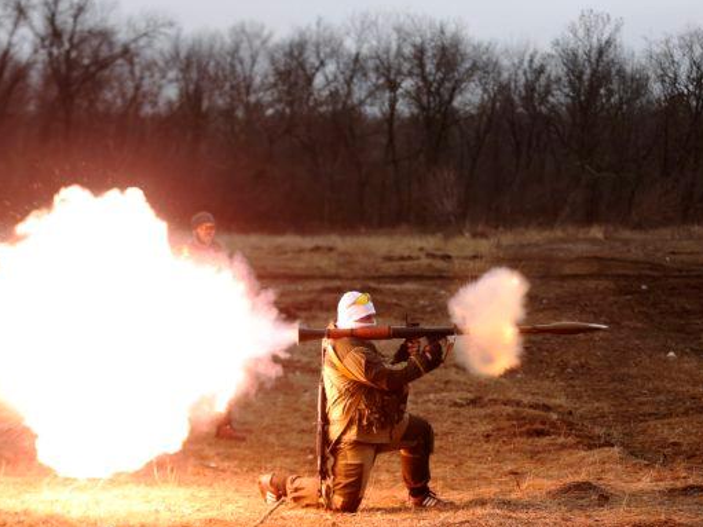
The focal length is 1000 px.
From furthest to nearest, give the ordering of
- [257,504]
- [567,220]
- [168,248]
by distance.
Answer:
[567,220], [168,248], [257,504]

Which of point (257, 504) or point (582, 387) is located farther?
point (582, 387)

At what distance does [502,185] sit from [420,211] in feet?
19.2

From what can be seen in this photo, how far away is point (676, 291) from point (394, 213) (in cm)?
3630

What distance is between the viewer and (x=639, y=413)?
43.8 ft

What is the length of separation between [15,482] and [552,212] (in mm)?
47438

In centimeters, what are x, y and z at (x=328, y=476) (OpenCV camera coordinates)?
(-19, 170, 799)

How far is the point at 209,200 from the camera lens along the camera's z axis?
172ft

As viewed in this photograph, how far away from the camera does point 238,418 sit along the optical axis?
1296 centimetres

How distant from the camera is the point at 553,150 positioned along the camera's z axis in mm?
58870

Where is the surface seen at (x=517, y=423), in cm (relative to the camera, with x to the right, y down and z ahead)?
(211, 203, 1267)

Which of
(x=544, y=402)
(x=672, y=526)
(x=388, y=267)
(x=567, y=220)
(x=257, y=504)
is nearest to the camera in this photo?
(x=672, y=526)

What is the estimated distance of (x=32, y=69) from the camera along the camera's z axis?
54.7 metres

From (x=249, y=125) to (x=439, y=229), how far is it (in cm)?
1736

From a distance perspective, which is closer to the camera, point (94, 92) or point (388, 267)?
point (388, 267)

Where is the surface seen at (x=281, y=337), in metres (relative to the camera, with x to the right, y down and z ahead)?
(-0.71, 0.75, 10.17)

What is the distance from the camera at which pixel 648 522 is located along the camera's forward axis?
7069 millimetres

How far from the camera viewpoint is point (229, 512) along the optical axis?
7.84 m

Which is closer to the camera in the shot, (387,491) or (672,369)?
(387,491)

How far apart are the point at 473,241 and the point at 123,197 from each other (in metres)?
24.3

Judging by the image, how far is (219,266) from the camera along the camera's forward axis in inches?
442

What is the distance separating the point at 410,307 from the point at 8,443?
10.9 m

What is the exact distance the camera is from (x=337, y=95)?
61.4 m
